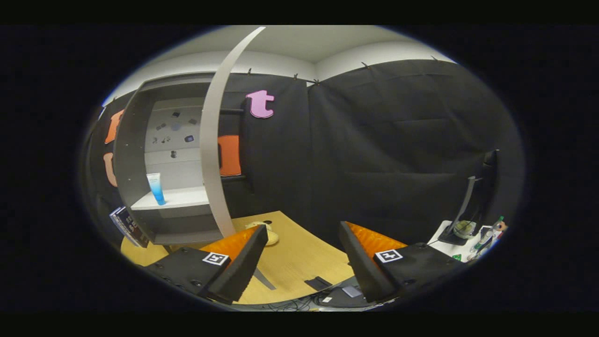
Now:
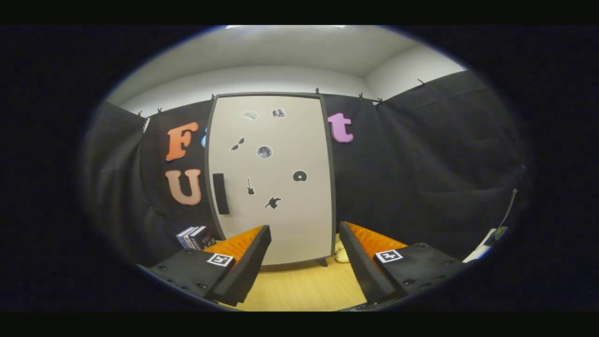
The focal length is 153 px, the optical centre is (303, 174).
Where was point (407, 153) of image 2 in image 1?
[330, 132]
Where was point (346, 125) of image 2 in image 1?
[267, 102]
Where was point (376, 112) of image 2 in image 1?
[307, 91]
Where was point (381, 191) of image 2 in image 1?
[300, 170]
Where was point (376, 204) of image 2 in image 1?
[294, 184]
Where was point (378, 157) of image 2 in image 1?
[299, 134]
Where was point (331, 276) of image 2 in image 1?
hidden
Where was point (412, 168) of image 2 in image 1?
[335, 147]
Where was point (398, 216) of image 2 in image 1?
[320, 197]
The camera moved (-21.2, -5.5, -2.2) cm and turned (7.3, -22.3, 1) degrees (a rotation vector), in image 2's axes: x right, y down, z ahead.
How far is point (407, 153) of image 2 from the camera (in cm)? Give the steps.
Same point in image 1: (330, 132)
Lens distortion: too large to triangulate
Estimated depth ≈ 102.4 cm
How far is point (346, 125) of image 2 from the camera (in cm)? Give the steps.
Same point in image 1: (267, 102)
Lens distortion: too large to triangulate
Estimated depth ≈ 118.9 cm
